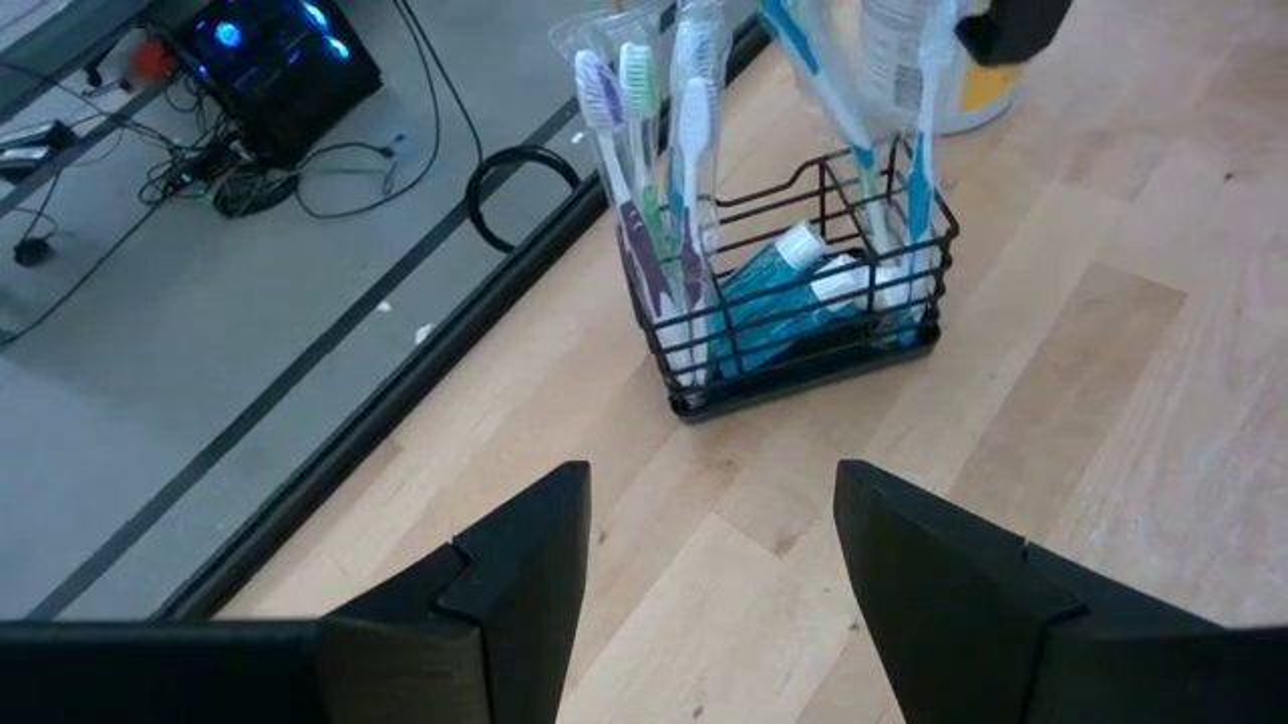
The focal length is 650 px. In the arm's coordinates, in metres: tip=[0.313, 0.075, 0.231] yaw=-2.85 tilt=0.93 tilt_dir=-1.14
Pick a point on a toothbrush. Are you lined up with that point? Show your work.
Toothbrush: at (600, 103)
Going straight down, the gripper lands at: (767, 675)
Offset right in the image ~ -0.038 m
Offset up in the image ~ 0.180 m
Image right, in the arm's axes = (cos(yaw), sin(yaw)) = (cos(-2.85), sin(-2.85)) = (-0.958, -0.287)
Image up, in the arm's axes = (-sin(yaw), cos(yaw)) = (0.287, -0.958)
Move = offset right * image right + offset up * image up = -0.038 * (-0.958, -0.287) + 0.180 * (0.287, -0.958) = (0.088, -0.162) m
Target = tip + move = (0.313, 0.075) + (0.088, -0.162) = (0.401, -0.087) m
Distance to move = sqrt(0.088**2 + (-0.162)**2) = 0.184 m
Lined up (within 0.02 m)? 0.184 >= 0.02, so no
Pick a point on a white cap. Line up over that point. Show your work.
White cap: at (797, 244)
Going straight down, the gripper lands at: (767, 675)
Offset right in the image ~ 0.039 m
Offset up in the image ~ 0.198 m
Image right, in the arm's axes = (cos(yaw), sin(yaw)) = (cos(-2.85), sin(-2.85)) = (-0.958, -0.287)
Image up, in the arm's axes = (-sin(yaw), cos(yaw)) = (0.287, -0.958)
Move = offset right * image right + offset up * image up = 0.039 * (-0.958, -0.287) + 0.198 * (0.287, -0.958) = (0.019, -0.201) m
Target = tip + move = (0.313, 0.075) + (0.019, -0.201) = (0.332, -0.126) m
Distance to move = sqrt(0.019**2 + (-0.201)**2) = 0.202 m
Lined up before moving (within 0.02 m)? 0.202 >= 0.02, so no
